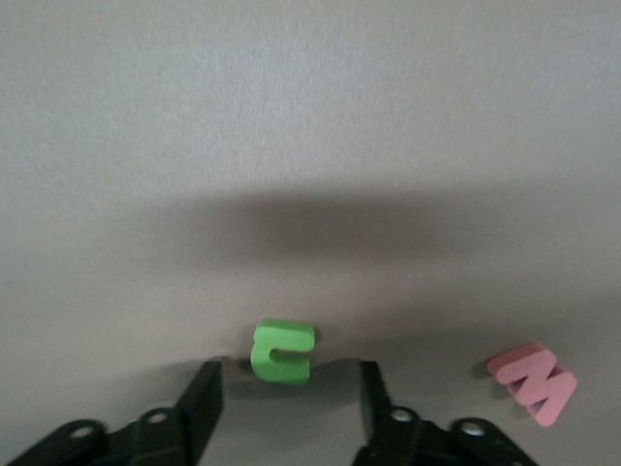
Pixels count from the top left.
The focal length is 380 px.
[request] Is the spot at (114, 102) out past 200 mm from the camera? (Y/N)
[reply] N
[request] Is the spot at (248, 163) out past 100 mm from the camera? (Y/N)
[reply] Y
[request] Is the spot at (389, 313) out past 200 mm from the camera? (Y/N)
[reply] N
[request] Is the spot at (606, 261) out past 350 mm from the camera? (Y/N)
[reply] N
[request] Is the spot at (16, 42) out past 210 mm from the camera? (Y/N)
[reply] N
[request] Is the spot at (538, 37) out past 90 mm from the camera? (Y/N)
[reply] Y
